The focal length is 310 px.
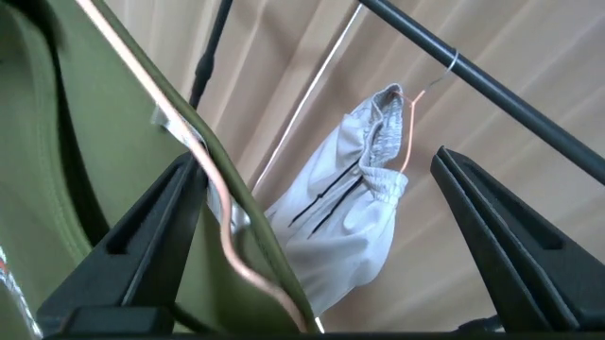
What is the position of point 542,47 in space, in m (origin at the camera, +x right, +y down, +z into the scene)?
(0.440, -0.225, 0.549)

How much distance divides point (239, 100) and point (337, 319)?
34.91 inches

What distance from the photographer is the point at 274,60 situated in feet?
2.611

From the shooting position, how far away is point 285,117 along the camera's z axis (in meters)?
0.893

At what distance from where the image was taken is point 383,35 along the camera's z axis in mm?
661

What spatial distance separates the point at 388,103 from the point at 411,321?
2.649ft

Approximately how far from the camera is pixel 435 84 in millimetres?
662

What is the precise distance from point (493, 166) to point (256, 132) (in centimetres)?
64.9

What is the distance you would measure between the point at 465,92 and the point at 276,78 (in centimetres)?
46.2

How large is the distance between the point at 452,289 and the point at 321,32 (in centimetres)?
79.5

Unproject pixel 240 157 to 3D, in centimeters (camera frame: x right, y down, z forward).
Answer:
(-20.4, -4.7, 105.5)

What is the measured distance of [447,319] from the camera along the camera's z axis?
3.057ft

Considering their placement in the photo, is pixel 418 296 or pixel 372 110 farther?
pixel 418 296

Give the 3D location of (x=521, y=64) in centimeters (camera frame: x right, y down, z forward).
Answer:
(42.1, -20.3, 57.5)

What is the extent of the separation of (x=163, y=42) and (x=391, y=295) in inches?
43.31

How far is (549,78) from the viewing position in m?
0.565

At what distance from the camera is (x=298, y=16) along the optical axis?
712 mm

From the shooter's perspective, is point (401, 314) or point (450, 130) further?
point (401, 314)

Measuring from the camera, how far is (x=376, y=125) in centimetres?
50.5

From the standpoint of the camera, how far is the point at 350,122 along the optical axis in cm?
54.7
